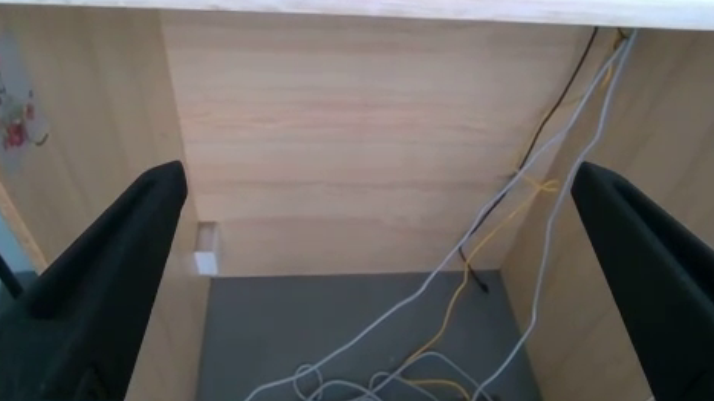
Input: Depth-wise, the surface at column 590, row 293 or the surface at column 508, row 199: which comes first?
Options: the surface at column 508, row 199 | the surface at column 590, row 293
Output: the surface at column 590, row 293
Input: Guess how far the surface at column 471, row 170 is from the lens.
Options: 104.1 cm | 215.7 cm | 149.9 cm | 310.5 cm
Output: 104.1 cm
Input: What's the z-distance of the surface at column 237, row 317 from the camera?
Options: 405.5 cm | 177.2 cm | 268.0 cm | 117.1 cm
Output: 117.1 cm
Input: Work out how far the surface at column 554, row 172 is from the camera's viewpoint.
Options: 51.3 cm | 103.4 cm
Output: 103.4 cm
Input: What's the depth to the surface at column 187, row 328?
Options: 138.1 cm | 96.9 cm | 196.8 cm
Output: 96.9 cm
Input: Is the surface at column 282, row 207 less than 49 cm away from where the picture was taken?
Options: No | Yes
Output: No
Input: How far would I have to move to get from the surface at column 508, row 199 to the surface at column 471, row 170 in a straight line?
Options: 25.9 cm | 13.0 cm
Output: 13.0 cm
